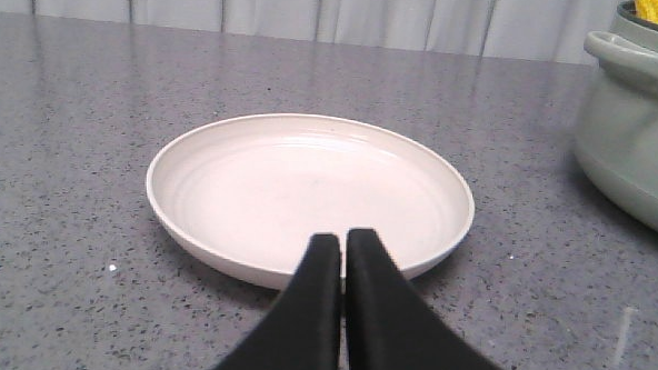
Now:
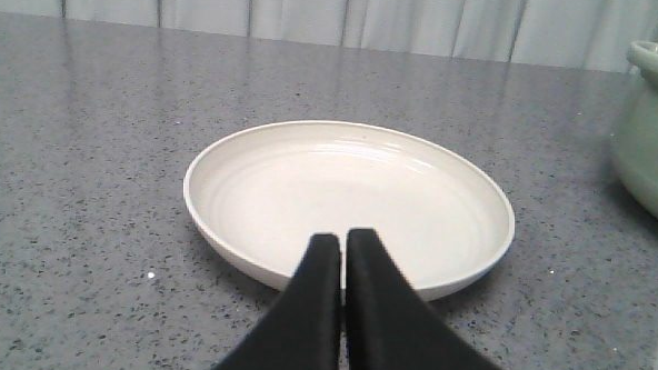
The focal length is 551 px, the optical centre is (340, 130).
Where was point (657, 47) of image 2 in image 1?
[613, 37]
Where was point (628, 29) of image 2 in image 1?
[597, 22]
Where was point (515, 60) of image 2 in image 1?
[486, 54]
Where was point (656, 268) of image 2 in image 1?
[612, 252]
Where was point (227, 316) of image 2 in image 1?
[187, 306]
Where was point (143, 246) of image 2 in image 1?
[106, 239]
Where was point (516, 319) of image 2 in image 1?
[473, 303]
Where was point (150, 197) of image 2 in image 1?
[114, 191]
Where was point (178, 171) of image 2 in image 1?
[143, 165]
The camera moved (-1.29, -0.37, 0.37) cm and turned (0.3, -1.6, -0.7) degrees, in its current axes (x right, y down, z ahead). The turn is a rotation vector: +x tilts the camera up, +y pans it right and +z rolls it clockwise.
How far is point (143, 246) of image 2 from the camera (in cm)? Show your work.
Same point in image 1: (106, 239)
Lens distortion: small
With the camera's turn undone = (106, 239) rotated by (-0.3, 1.6, 0.7) degrees = (122, 238)
Shift in x = 122 − 143 = -21 px
Pixels from centre = 122 − 340 = -218 px
Depth = (focal length × move right − pixels from centre × move ahead) ÷ shift = (551 × (-1.29) − (-218) × 0.37) ÷ (-21) = (-710.79 − (-80.66)) ÷ (-21) = -630.13 ÷ (-21) = 30.0 cm
